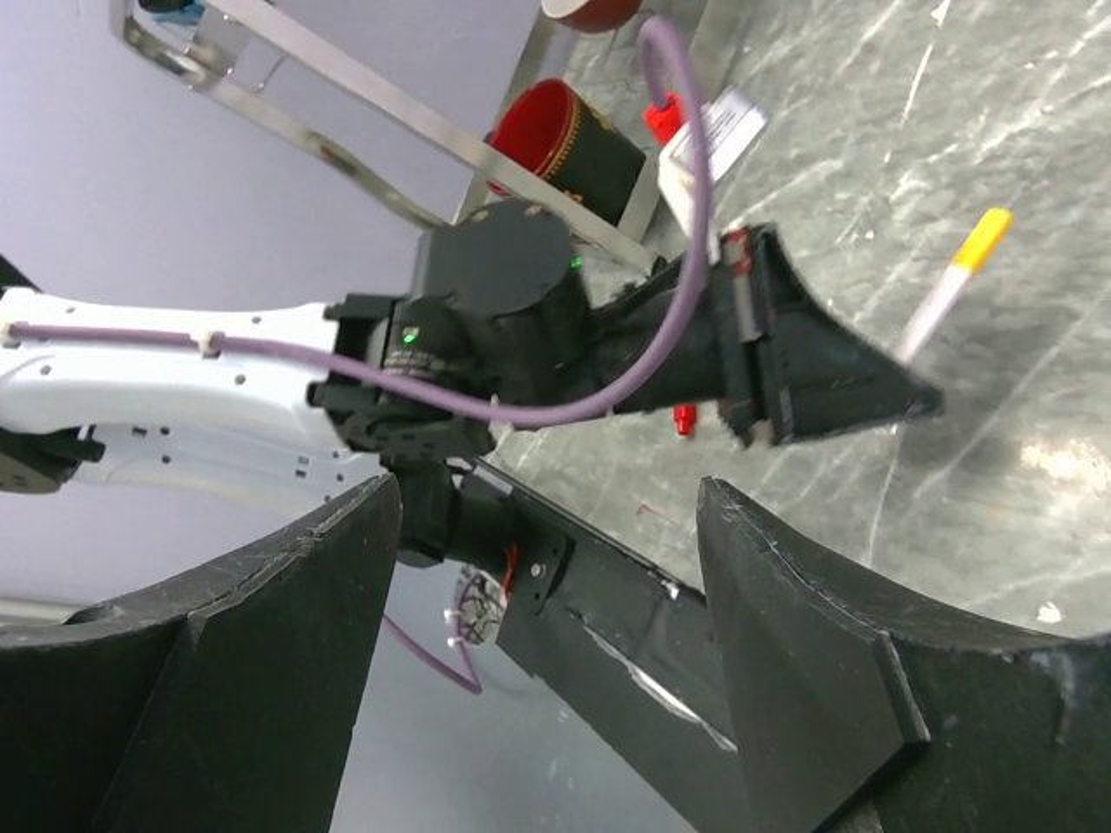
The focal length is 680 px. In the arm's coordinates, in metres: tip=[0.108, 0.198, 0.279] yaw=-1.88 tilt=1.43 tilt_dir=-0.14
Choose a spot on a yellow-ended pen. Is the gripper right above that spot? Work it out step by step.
Yellow-ended pen: pixel (997, 221)
Where the gripper would land: (1028, 633)
Error right in the image ≈ 0.056 m (measured parallel to the ground, though from here the point appears left of the landing spot)
Error up in the image ≈ 0.167 m
Image right, in the arm's axes = (cos(yaw), sin(yaw)) = (cos(-1.88), sin(-1.88)) = (-0.304, -0.953)
Image up, in the arm's axes = (-sin(yaw), cos(yaw)) = (0.953, -0.304)
Move = error right × image right + error up × image up = 0.056 × (-0.304, -0.953) + 0.167 × (0.953, -0.304) = (0.142, -0.104) m
Goal = tip + move = (0.108, 0.198) + (0.142, -0.104) = (0.250, 0.094) m
Distance to move = √(0.142² + (-0.104)²) = 0.176 m
Lined up (within 0.02 m)? 0.176 ≥ 0.02, so no
